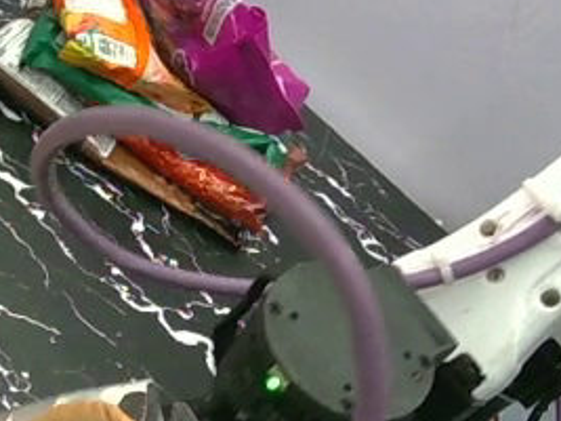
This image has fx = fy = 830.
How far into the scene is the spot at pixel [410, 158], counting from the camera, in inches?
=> about 35.9 in
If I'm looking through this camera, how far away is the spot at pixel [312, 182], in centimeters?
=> about 80.0 cm
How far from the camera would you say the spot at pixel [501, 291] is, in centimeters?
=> about 33.6 cm
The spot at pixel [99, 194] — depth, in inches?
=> about 24.5 in
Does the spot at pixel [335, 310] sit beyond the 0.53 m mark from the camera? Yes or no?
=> no
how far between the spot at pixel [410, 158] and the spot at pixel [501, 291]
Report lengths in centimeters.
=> about 58.3 cm
